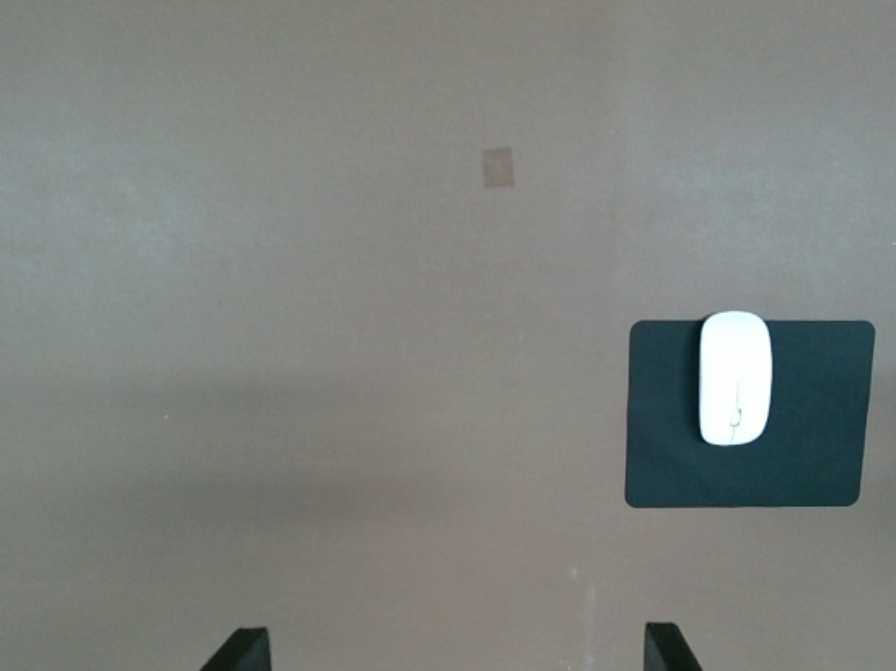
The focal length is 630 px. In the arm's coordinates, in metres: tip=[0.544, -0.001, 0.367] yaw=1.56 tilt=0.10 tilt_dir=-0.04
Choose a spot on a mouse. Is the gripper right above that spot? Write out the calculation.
Mouse: pixel (735, 362)
Going straight down, the gripper lands at: (489, 390)
Offset right in the image ≈ 0.201 m
Offset up in the image ≈ 0.021 m
Image right, in the arm's axes = (cos(yaw), sin(yaw)) = (cos(1.56), sin(1.56)) = (0.011, 1.000)
Image up, in the arm's axes = (-sin(yaw), cos(yaw)) = (-1.000, 0.011)
Move = offset right × image right + offset up × image up = 0.201 × (0.011, 1.000) + 0.021 × (-1.000, 0.011) = (-0.019, 0.201) m
Goal = tip + move = (0.544, -0.001) + (-0.019, 0.201) = (0.525, 0.200) m
Length of the move = √((-0.019)² + 0.201²) = 0.202 m
Lined up (within 0.02 m)? 0.202 ≥ 0.02, so no
